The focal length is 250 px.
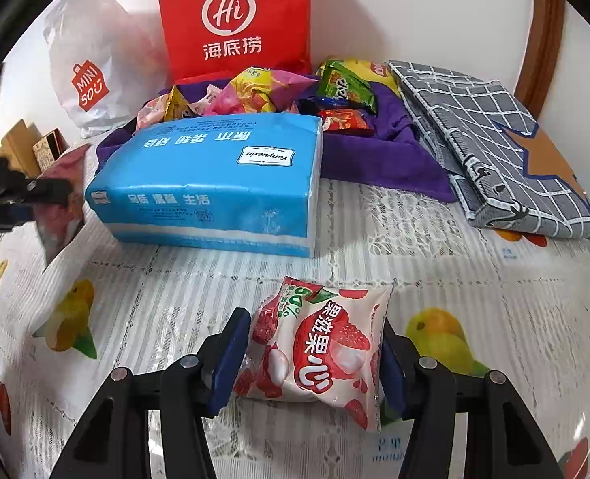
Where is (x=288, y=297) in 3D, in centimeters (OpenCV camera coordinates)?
(-0.3, 2.7, 11.3)

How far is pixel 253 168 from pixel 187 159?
4.1cm

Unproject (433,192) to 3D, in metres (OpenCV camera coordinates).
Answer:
(0.114, -0.041, 0.182)

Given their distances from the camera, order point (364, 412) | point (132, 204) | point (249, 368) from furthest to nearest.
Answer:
point (132, 204), point (249, 368), point (364, 412)

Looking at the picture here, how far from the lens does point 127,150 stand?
0.141 m

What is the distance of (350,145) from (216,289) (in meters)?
0.138

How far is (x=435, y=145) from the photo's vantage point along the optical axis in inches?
8.53

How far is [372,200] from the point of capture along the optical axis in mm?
182

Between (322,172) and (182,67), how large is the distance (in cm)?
33.2

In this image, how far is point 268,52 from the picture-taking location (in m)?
0.287

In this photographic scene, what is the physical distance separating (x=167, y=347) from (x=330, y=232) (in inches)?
4.86

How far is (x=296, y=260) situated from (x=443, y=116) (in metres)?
0.199

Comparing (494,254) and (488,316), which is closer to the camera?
(488,316)

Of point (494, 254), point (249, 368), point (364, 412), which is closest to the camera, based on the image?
point (364, 412)

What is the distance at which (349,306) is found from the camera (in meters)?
0.103

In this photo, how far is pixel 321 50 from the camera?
0.362m

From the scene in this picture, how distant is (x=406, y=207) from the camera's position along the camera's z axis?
177 mm

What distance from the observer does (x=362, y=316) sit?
0.322ft

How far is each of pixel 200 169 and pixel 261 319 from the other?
0.263 feet

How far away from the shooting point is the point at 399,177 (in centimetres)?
18.3

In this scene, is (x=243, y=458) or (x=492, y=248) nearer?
(x=243, y=458)

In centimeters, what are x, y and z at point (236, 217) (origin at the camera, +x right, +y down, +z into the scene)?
(-2.9, -1.1, 12.4)

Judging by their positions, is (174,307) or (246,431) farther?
(174,307)
